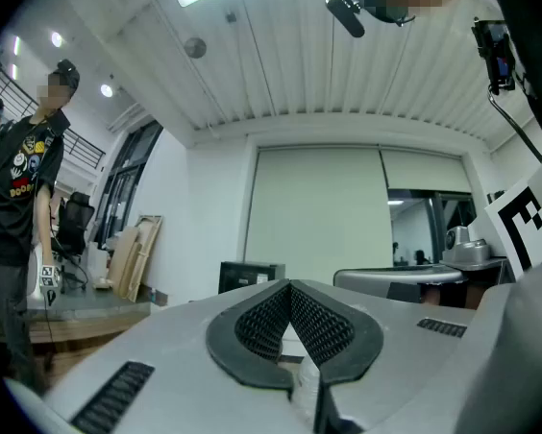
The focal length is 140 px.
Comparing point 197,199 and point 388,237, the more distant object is point 197,199.
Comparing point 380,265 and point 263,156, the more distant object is point 263,156.
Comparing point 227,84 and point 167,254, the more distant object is point 167,254.
